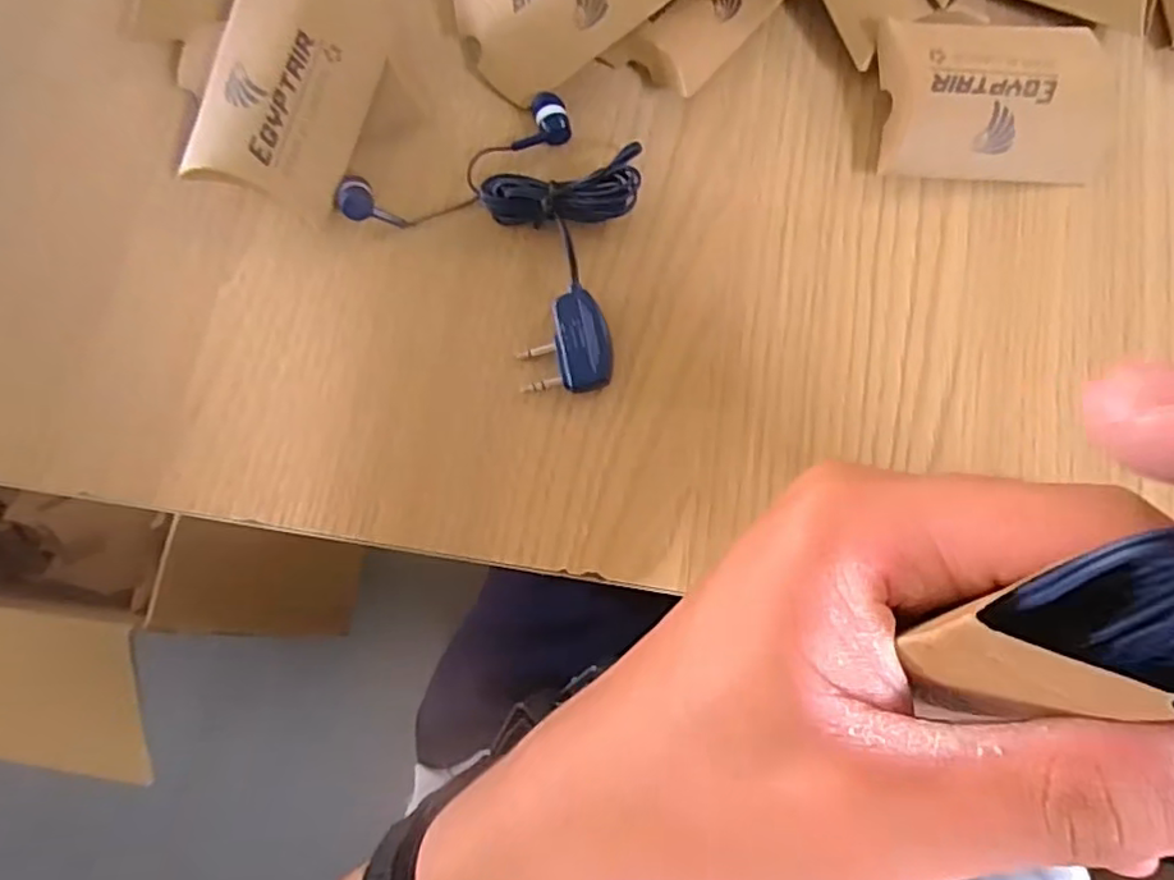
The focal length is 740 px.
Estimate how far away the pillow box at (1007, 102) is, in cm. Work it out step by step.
Edges: (879, 85), (1109, 85)
Real size ≈ 8.4 cm
Size in the image = 1109 − 879 = 230 px
Depth = focal length × real size / size in the image = 740 × 8.4 / 230 = 27.0 cm
